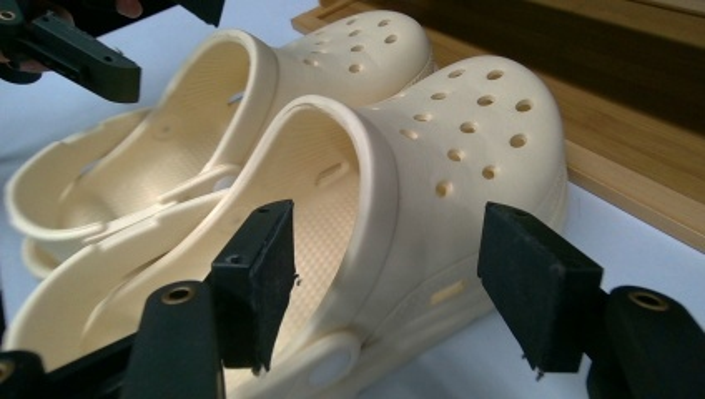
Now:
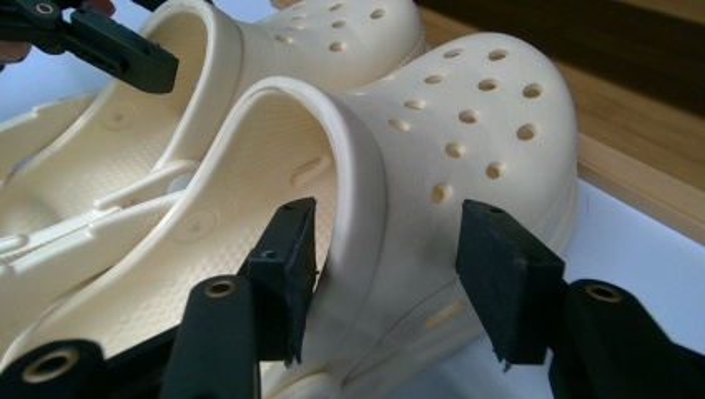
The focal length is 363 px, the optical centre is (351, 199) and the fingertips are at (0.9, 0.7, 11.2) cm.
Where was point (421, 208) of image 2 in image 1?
[427, 201]
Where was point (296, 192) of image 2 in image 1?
[319, 192]
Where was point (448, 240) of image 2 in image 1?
[449, 228]
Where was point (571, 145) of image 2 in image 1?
[557, 152]
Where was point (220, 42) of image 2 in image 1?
[260, 66]
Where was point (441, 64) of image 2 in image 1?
[445, 82]
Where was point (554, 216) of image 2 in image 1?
[543, 214]
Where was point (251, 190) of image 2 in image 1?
[284, 189]
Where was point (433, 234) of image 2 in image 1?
[437, 222]
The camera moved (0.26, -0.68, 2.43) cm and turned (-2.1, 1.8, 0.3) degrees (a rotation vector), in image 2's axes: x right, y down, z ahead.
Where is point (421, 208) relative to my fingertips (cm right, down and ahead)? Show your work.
In image 1: (427, 201)
Lens distortion: small
Without the rotation = (427, 201) rotated by (2.1, -1.8, -0.3) degrees = (415, 187)
Shift in y = 187 − 208 = -21 px
Pixels from centre = 187 − 199 = -12 px
Depth = (focal length × move down − pixels from centre × move ahead) ÷ shift = (363 × (-0.68) − (-12) × 2.43) ÷ (-21) = (-246.84 − (-29.16)) ÷ (-21) = -217.68 ÷ (-21) = 10.4 cm
Right of the camera = (x − centre x) × depth ÷ focal length = (421 − 351) × 10.4 ÷ 363 = 2.0 cm
Down from the camera = (y − centre y) × depth ÷ focal length = (208 − 199) × 10.4 ÷ 363 = 0.3 cm
From the fingertips = (right, down, depth) − fingertips = (2.0, 0.3, 10.4) − (0.9, 0.7, 11.2) = (1.1, -0.4, -0.8) cm
If I closed now, would that point be between the fingertips? yes
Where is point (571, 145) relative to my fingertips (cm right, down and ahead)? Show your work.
In image 1: (557, 152)
Lens distortion: small
Without the rotation = (557, 152) rotated by (2.1, -1.8, -0.3) degrees = (543, 138)
Shift in x = 543 − 571 = -28 px
Pixels from centre = 543 − 351 = 192 px
Depth = (focal length × move right − pixels from centre × move ahead) ÷ shift = (363 × 0.26 − 192 × 2.43) ÷ (-28) = (94.38 − 466.56) ÷ (-28) = -372.18 ÷ (-28) = 13.3 cm
Right of the camera = (x − centre x) × depth ÷ focal length = (571 − 351) × 13.3 ÷ 363 = 8.1 cm
Down from the camera = (y − centre y) × depth ÷ focal length = (145 − 199) × 13.3 ÷ 363 = -2.0 cm
From the fingertips = (right, down, depth) − fingertips = (8.1, -2.0, 13.3) − (0.9, 0.7, 11.2) = (7.2, -2.7, 2.1) cm
If I closed now, would that point be between the fingertips? no
